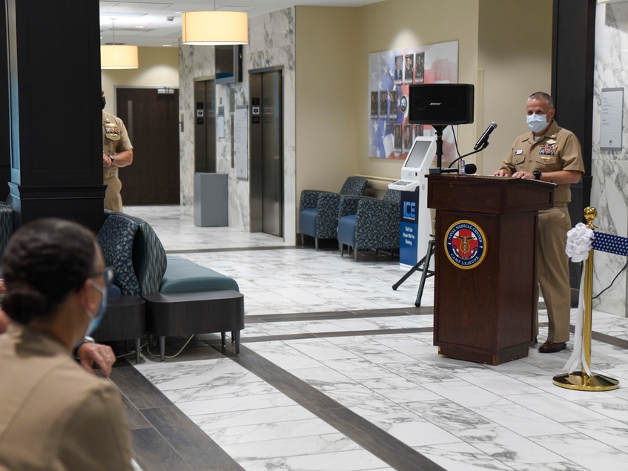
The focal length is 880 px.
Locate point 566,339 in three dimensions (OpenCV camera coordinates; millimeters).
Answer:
(1720, 706, 6001)

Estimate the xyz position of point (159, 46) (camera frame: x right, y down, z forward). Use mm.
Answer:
(-3242, -3974, 18397)

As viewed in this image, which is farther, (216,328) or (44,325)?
(216,328)

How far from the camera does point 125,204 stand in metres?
18.6

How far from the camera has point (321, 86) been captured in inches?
469

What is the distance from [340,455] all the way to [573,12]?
5.13 meters

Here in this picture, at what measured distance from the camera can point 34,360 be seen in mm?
1401

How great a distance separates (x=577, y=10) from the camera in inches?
298

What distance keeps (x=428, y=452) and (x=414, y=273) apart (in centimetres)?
546

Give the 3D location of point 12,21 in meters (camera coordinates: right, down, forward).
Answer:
(-2.09, -1.48, 6.05)

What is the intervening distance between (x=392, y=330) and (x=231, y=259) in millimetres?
4172

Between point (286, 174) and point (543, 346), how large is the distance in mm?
6685

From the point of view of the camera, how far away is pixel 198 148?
15879mm

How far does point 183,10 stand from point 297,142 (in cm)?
255

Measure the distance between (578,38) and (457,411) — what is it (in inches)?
166

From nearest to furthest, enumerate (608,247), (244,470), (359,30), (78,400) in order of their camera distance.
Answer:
(78,400), (244,470), (608,247), (359,30)

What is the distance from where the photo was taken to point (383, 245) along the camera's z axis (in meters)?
10.3

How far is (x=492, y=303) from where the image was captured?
215 inches

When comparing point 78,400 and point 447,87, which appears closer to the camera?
point 78,400

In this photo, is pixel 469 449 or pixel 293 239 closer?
pixel 469 449

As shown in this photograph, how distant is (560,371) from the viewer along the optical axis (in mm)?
5501

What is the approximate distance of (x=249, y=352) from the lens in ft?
19.6

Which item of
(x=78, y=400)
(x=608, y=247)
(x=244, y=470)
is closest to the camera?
(x=78, y=400)
